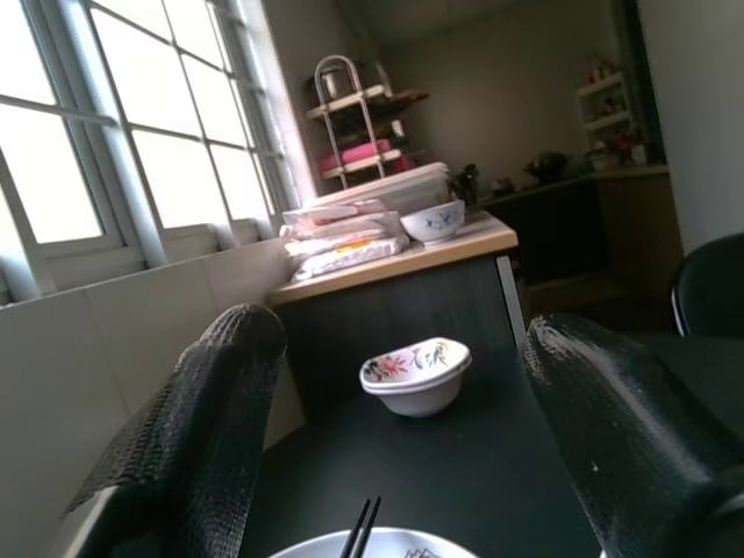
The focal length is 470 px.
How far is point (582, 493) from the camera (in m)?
0.081
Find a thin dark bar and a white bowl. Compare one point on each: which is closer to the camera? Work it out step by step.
Thin dark bar: pixel (360, 520), depth ~ 30.4 cm
White bowl: pixel (433, 226), depth ~ 81.9 cm
Depths: 30.4 < 81.9
Answer: thin dark bar
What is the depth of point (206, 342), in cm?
7.8
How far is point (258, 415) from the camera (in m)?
0.088
